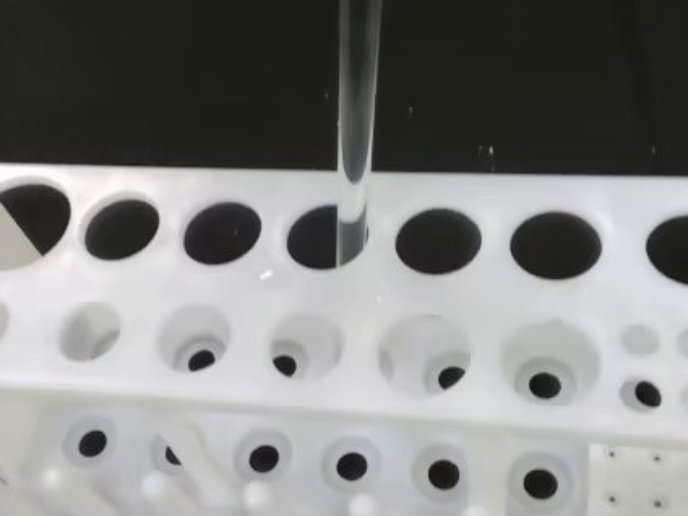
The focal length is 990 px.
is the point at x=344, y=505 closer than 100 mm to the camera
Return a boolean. False
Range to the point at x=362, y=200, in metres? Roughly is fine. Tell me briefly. The point at x=362, y=200 appears at a camera distance of 0.25 m.
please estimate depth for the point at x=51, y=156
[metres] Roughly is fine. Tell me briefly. Looking through the camera, the point at x=51, y=156 is about 0.40 m away.
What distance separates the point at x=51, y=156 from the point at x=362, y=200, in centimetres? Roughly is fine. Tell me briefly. The point at x=51, y=156 and the point at x=362, y=200 are 20 cm apart.
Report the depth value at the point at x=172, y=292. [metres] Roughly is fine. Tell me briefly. The z-distance from the camera to the point at x=172, y=292 is 0.25 m.
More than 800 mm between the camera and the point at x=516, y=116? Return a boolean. False
